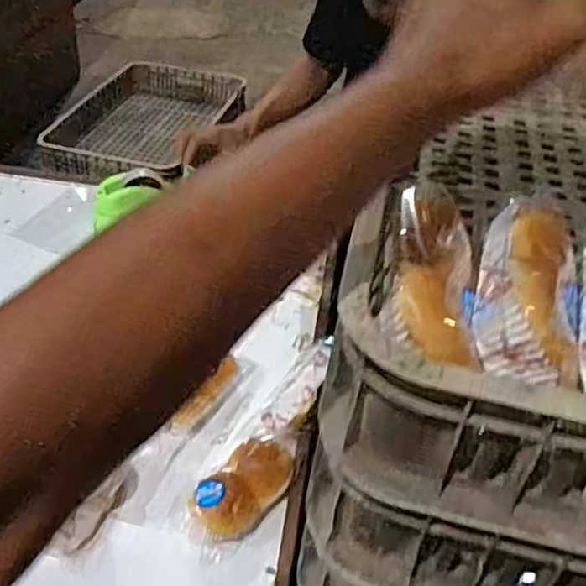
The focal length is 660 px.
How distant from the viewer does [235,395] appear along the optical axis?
90.2 centimetres

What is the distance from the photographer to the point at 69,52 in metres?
2.08

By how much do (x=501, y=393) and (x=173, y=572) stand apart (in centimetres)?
55.6

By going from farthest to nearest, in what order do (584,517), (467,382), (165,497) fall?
(165,497) > (584,517) > (467,382)

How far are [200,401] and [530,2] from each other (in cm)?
66.7

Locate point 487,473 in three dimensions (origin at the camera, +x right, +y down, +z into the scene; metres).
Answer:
(0.089, 0.084, 0.332)

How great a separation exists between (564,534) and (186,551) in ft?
1.66

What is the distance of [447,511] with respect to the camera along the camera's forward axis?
0.34 m

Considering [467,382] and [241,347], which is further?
[241,347]

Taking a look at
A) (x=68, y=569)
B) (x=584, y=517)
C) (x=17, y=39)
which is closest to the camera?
(x=584, y=517)

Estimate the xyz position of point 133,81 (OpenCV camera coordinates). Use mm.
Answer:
(-477, -634, 1894)

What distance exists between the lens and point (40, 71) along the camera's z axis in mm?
1965

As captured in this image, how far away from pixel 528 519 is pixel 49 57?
6.745 ft

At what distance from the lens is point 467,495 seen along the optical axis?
338mm

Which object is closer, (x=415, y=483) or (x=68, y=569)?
(x=415, y=483)

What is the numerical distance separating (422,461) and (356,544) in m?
0.09

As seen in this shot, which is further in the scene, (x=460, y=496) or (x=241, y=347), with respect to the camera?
(x=241, y=347)

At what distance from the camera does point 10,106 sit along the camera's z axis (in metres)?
1.88

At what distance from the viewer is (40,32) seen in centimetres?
191.0

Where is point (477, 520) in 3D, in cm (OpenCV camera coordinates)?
(8.6, 10.8, 34.0)

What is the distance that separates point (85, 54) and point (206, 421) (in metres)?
1.86

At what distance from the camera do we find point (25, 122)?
1955 mm

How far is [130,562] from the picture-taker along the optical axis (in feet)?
2.39
